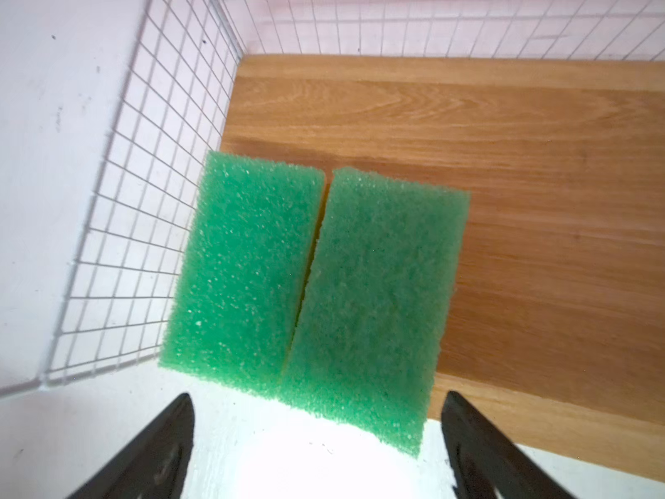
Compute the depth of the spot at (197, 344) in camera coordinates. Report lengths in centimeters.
14.5 centimeters
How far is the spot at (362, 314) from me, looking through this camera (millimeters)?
139 millimeters
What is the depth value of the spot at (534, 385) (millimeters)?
141 millimeters
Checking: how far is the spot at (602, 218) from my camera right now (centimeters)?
14.8 centimeters
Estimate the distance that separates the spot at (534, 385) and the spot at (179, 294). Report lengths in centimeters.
18.7 centimeters
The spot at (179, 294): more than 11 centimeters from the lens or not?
Yes
